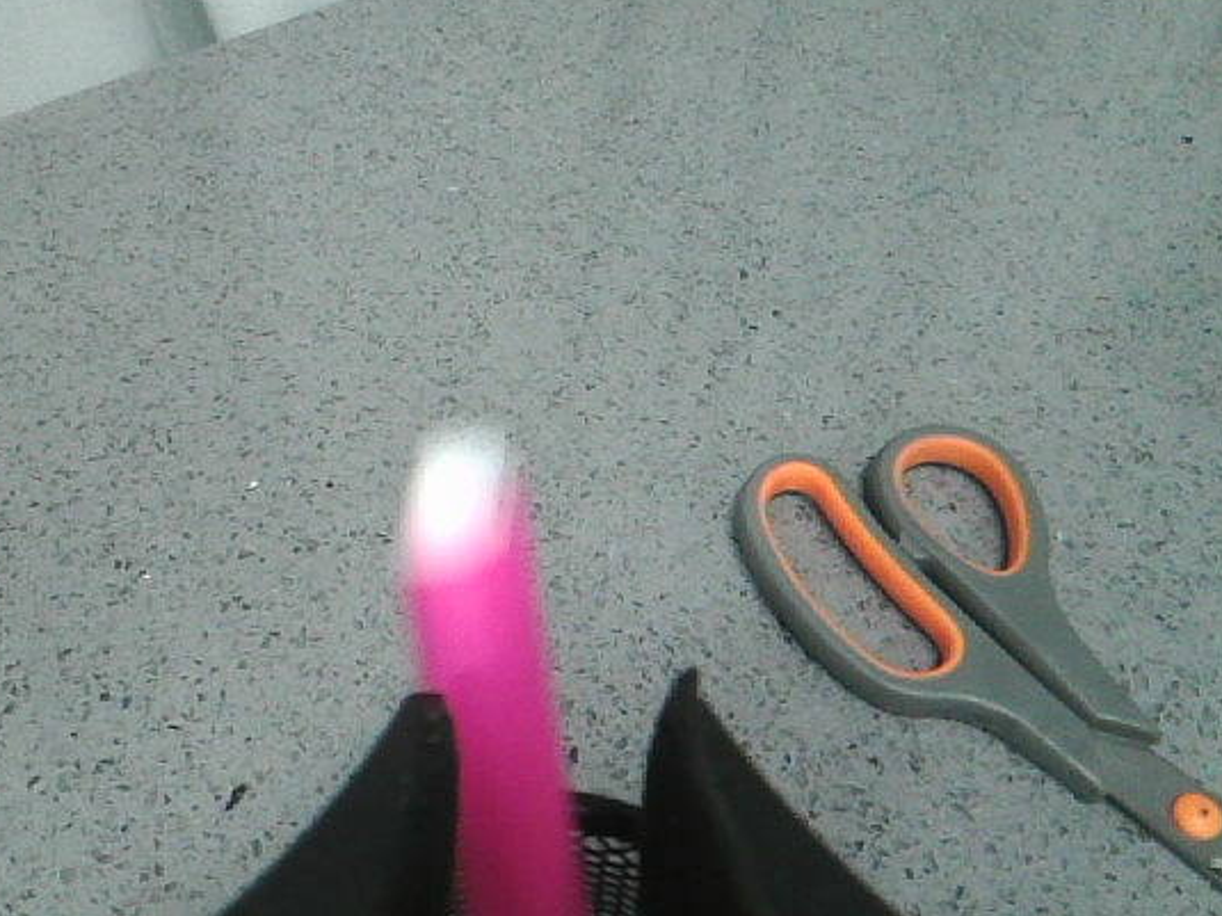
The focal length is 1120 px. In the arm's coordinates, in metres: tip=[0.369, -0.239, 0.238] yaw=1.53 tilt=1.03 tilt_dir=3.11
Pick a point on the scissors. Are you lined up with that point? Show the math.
Scissors: pixel (1019, 677)
Spot straight below the gripper: (552, 776)
Error right in the image ≈ 0.108 m
Error up in the image ≈ 0.075 m
Image right, in the arm's axes = (cos(yaw), sin(yaw)) = (cos(1.53), sin(1.53)) = (0.041, 0.999)
Image up, in the arm's axes = (-sin(yaw), cos(yaw)) = (-0.999, 0.041)
Move = error right × image right + error up × image up = 0.108 × (0.041, 0.999) + 0.075 × (-0.999, 0.041) = (-0.070, 0.111) m
Target = tip + move = (0.369, -0.239) + (-0.070, 0.111) = (0.299, -0.128) m
Distance to move = √((-0.070)² + 0.111²) = 0.131 m
Lined up (within 0.02 m)? 0.131 ≥ 0.02, so no
